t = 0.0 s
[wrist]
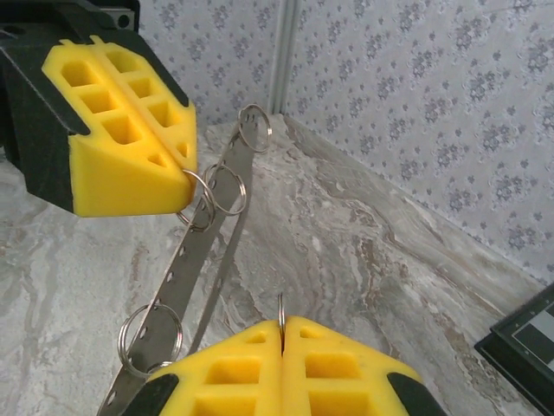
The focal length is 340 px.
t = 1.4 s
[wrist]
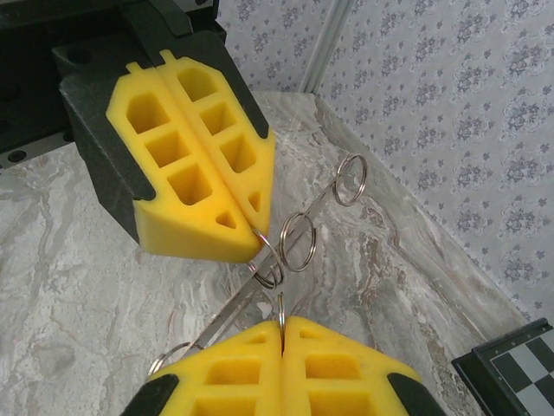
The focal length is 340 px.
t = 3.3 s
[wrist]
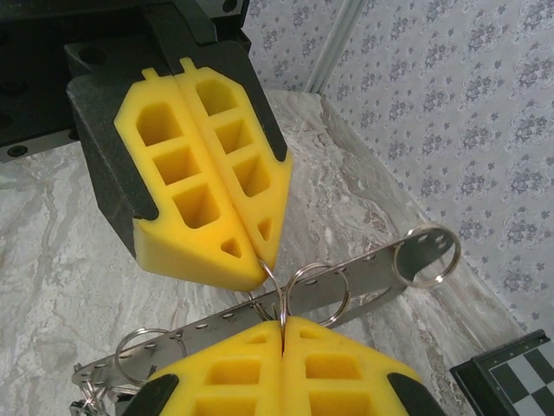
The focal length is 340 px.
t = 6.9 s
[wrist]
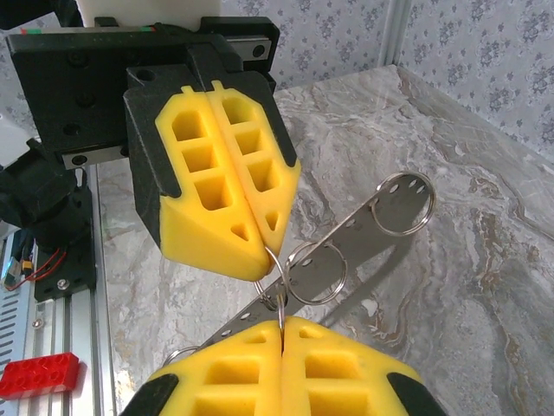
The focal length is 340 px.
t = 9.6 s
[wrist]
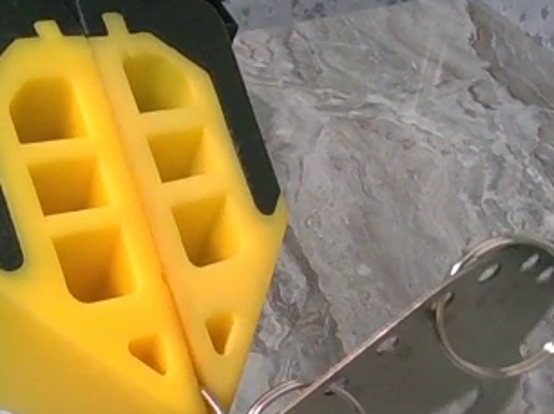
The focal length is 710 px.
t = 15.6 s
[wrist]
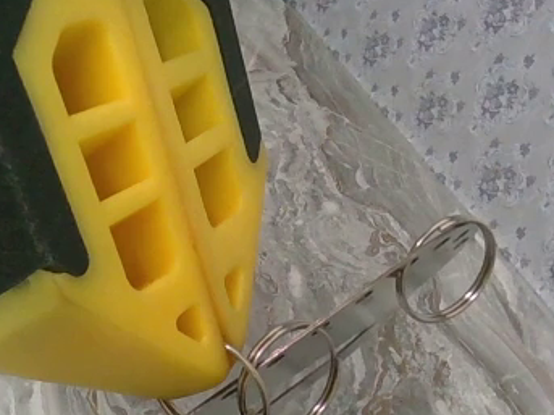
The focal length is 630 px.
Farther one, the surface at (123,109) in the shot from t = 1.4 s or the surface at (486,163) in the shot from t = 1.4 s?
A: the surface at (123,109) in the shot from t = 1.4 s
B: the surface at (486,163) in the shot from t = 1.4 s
B

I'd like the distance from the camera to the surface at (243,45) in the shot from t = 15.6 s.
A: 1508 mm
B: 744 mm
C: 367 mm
B

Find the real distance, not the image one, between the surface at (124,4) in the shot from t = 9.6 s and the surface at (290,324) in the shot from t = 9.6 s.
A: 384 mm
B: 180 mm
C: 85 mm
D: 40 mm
A

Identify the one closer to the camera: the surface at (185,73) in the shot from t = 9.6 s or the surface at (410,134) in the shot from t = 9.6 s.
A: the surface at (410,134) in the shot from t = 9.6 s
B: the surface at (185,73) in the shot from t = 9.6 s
B

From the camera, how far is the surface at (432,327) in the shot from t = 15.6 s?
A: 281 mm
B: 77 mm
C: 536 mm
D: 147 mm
C

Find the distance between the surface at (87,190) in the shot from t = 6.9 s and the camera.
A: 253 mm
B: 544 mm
B

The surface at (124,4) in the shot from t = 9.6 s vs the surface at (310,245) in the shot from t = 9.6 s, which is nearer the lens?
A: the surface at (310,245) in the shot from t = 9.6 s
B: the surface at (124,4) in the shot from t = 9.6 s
B

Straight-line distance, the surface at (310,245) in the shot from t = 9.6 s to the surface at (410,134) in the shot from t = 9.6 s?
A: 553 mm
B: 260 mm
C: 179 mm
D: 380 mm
C

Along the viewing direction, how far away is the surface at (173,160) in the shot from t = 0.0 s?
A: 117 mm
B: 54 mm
A

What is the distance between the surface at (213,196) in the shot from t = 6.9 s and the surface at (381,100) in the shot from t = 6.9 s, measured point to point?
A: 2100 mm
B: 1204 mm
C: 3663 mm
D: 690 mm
D

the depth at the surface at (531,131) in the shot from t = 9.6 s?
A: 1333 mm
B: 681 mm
B

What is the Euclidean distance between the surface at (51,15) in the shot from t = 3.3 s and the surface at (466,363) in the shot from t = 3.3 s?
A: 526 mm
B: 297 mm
A

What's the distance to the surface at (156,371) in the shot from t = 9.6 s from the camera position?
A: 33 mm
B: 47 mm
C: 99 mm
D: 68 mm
C

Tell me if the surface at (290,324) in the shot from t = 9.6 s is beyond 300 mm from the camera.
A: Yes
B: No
A

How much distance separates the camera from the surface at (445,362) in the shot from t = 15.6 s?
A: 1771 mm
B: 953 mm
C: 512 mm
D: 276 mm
C

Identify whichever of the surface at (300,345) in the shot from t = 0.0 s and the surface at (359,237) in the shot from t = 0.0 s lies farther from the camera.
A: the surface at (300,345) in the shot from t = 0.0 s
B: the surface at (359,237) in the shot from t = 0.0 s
B

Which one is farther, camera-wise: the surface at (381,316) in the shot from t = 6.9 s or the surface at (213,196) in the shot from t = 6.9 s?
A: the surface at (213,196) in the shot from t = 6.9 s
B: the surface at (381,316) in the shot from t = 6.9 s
B

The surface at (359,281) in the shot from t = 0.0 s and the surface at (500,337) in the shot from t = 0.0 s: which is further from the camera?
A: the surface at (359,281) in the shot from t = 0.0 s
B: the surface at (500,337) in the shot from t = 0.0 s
A

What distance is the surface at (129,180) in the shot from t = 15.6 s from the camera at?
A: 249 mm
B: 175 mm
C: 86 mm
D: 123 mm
C

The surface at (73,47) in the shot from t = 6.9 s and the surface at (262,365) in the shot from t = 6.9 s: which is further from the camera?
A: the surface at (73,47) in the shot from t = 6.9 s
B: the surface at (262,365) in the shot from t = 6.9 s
A

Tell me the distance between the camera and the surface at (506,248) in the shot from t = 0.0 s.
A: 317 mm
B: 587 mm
B

